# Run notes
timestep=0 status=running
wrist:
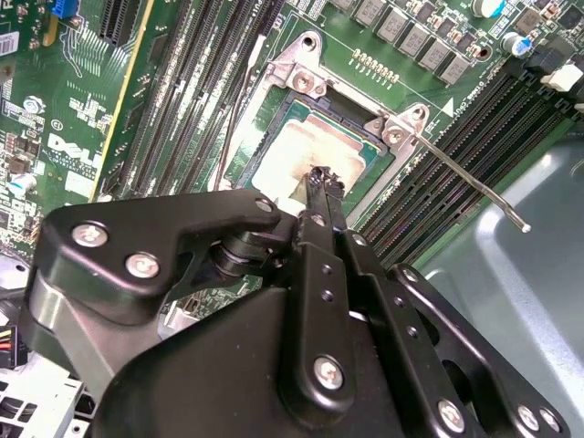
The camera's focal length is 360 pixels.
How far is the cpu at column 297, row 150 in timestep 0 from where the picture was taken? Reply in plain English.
Its depth is about 160 mm.

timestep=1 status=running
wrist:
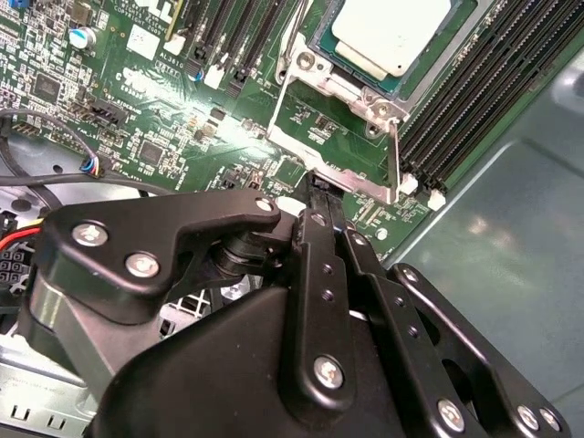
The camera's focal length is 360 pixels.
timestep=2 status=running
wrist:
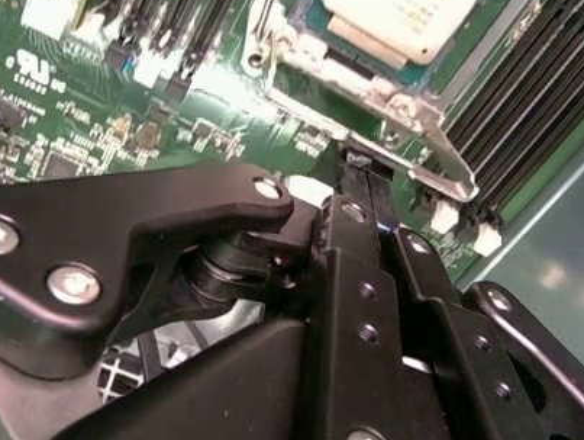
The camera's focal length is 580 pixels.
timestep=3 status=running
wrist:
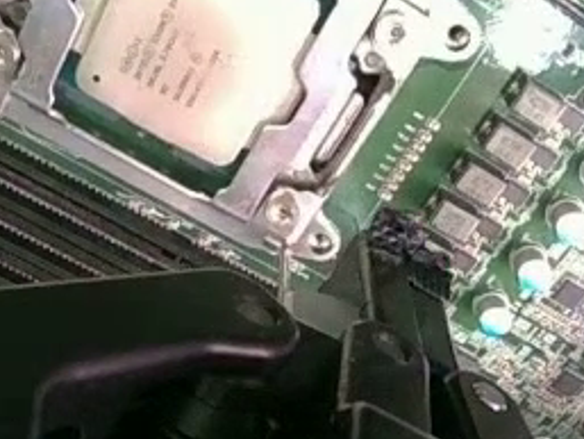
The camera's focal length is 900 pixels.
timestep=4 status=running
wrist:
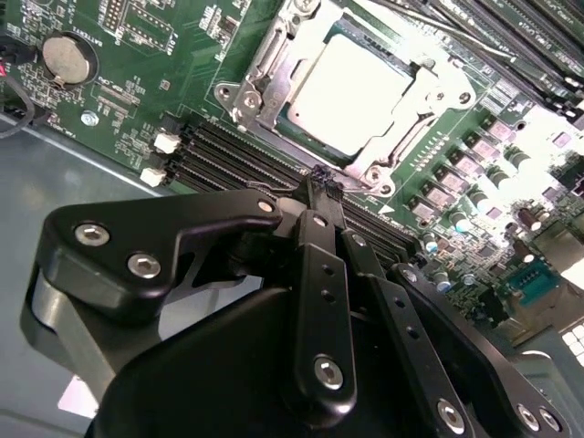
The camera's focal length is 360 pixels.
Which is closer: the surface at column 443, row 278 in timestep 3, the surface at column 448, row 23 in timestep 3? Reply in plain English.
The surface at column 443, row 278 in timestep 3 is the nearer one.

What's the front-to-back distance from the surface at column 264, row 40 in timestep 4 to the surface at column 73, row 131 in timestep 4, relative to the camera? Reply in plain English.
About 32 mm further away.

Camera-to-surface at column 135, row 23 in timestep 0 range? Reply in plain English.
About 139 mm.

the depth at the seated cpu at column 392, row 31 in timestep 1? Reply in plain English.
163 mm, roughly.

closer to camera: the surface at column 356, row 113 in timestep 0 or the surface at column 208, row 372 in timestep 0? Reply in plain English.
Looks like the surface at column 208, row 372 in timestep 0.

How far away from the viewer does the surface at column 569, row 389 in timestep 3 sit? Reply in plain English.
Approximately 227 mm.

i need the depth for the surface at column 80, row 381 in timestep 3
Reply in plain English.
Close to 87 mm.

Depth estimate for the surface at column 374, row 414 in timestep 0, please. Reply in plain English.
It's roughly 68 mm from the lens.

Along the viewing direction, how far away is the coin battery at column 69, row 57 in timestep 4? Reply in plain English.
156 mm or so.

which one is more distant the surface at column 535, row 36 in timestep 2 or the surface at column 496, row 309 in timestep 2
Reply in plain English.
The surface at column 535, row 36 in timestep 2 sits farther back.

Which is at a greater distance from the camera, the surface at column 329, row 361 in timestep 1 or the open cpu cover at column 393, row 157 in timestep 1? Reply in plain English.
The open cpu cover at column 393, row 157 in timestep 1 is further away.

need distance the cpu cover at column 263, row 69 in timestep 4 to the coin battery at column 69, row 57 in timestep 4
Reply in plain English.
Just about 86 mm.

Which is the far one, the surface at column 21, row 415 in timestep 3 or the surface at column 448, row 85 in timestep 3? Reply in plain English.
I think the surface at column 448, row 85 in timestep 3.

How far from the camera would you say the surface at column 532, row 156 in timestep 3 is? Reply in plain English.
Depth: 202 mm.

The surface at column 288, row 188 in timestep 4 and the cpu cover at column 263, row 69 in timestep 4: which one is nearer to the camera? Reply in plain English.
That's the cpu cover at column 263, row 69 in timestep 4.

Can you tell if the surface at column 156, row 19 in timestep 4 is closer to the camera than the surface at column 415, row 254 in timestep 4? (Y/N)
Y

